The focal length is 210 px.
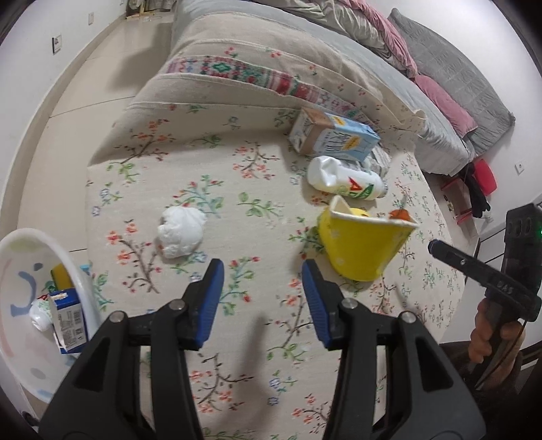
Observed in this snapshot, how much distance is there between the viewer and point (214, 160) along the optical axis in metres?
0.202

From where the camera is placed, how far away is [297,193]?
22.0 centimetres

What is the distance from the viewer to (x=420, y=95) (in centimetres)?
68.0

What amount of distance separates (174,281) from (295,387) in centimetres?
13.7

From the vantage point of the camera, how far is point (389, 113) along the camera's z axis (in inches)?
10.75

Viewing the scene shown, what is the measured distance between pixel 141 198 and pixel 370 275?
0.224 meters

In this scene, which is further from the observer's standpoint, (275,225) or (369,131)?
(369,131)

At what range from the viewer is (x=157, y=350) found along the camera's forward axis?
0.051 meters

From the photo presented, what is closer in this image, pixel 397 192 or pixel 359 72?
pixel 359 72

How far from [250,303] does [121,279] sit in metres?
0.103

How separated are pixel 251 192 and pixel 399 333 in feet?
0.559

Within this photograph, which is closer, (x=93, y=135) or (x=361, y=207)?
(x=361, y=207)

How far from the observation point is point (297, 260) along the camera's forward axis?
185 mm

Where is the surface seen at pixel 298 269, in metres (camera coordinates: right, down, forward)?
(0.033, 0.051, 0.182)

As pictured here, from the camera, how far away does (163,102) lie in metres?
0.149

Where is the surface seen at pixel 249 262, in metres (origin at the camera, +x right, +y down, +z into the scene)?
(-0.011, 0.041, 0.170)

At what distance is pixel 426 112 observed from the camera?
0.477m

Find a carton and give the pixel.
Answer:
[68, 322]
